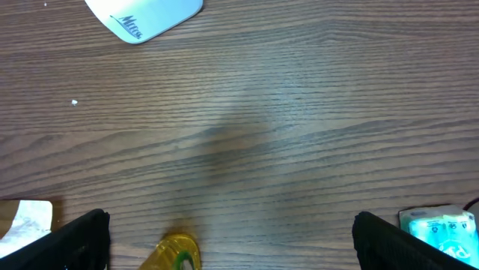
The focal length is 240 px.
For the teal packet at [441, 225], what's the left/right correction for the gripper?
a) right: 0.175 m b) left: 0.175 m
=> a)
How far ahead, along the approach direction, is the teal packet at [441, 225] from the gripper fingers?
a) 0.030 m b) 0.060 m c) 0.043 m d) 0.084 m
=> d)
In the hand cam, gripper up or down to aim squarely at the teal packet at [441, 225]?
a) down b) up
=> a)
